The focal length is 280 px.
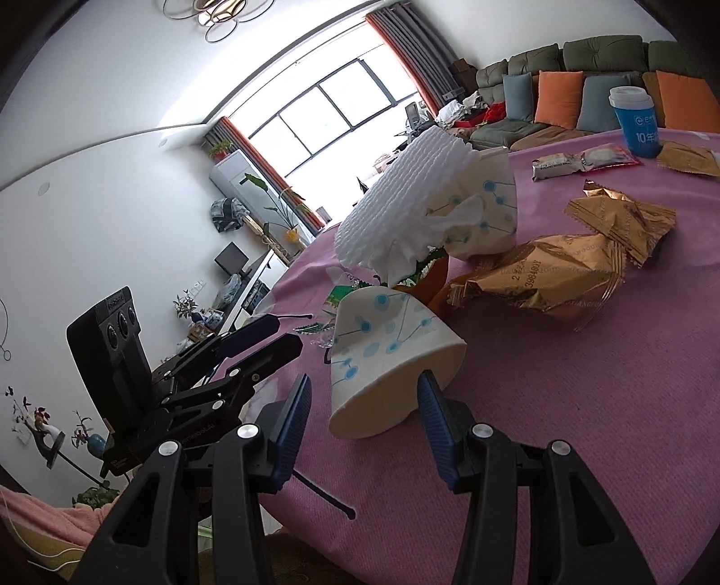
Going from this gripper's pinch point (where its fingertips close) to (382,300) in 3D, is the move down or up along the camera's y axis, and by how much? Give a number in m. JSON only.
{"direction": "up", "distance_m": 0.043}

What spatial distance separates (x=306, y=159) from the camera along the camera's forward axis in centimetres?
444.8

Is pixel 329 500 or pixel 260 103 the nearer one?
pixel 329 500

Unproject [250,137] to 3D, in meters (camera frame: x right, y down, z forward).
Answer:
(-1.934, -3.028, 3.806)

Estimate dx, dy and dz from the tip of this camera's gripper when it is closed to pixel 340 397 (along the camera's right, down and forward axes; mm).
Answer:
(-12, 5, 1)

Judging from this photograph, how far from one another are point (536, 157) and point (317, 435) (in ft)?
1.235

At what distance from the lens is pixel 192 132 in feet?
8.290

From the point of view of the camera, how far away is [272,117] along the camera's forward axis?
3830 millimetres

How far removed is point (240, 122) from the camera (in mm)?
3278

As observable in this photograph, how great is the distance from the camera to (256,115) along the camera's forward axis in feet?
11.264

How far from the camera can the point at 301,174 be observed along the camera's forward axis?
4.553 meters

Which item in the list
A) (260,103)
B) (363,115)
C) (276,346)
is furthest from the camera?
(363,115)

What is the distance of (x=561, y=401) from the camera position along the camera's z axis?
0.098 m

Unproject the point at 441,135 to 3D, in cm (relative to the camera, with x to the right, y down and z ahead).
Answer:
(5.1, -11.3, 14.6)

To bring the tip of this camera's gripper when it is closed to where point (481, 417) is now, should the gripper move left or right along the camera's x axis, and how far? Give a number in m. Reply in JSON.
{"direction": "right", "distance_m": 0.058}

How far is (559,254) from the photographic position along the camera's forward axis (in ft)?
0.362

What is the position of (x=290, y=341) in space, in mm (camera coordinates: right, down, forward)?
(-46, 19, 174)

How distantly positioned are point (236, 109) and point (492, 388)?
4407 mm

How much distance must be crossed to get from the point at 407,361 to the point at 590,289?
9.6 centimetres

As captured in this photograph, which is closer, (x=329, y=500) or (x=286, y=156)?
(x=329, y=500)

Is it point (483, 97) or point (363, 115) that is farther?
point (363, 115)

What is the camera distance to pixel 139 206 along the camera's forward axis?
6.226 ft

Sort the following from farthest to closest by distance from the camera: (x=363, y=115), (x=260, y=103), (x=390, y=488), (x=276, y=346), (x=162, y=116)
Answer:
(x=363, y=115) > (x=260, y=103) > (x=162, y=116) > (x=276, y=346) > (x=390, y=488)

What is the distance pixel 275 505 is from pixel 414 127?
3574mm

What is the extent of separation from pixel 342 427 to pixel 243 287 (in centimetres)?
254.0

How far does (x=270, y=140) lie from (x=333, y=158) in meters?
1.246

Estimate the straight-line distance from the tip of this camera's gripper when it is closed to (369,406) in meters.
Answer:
0.010
